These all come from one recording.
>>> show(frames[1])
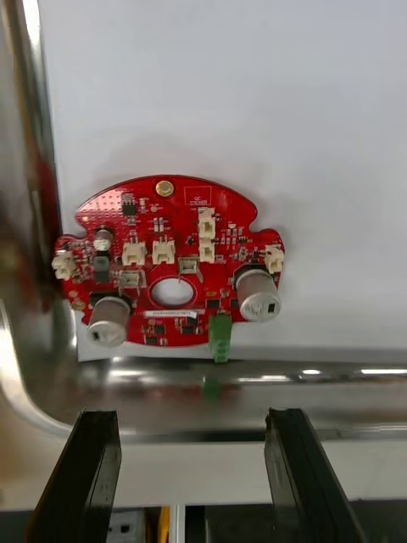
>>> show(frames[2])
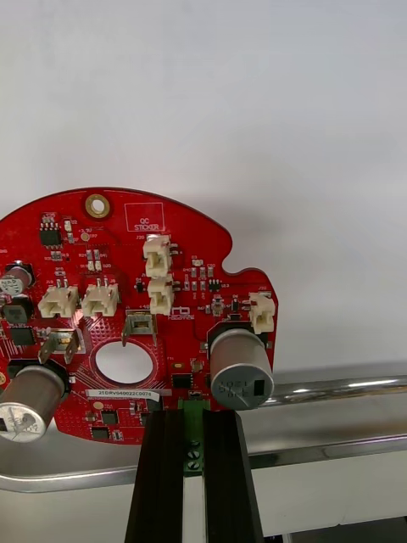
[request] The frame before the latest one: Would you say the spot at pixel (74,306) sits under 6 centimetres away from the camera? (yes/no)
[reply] no
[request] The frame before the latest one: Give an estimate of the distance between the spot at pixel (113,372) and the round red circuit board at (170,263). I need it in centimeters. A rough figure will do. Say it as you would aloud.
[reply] seven centimetres
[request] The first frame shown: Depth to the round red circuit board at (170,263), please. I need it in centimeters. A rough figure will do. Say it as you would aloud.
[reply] thirteen centimetres
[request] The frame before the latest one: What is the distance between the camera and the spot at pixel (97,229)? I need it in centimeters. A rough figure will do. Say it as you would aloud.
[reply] twelve centimetres
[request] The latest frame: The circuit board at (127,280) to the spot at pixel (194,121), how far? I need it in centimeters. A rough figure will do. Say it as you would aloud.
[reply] seven centimetres
